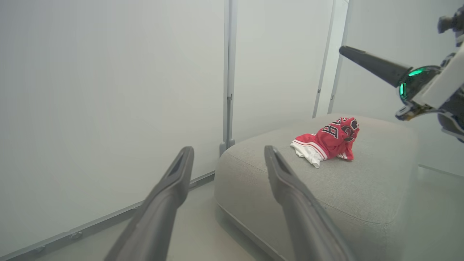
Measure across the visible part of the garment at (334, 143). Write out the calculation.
Physical span ≈ 17.0 cm
Endpoints: (303, 157), (358, 133)
Span in pixels = sqrt((358 - 303)^2 + (157 - 133)^2) = 60 px
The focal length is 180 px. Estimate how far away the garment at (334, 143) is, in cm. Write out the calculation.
Depth = focal length * physical span / span in pixels = 180 * 17.0 / 60 = 51.0 cm
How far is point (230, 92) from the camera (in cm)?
88.9
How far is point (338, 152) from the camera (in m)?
0.512
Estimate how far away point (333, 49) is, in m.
1.165
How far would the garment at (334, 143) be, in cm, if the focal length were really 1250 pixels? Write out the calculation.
Depth = focal length * physical span / span in pixels = 1250 * 17.0 / 60 = 354.2 cm
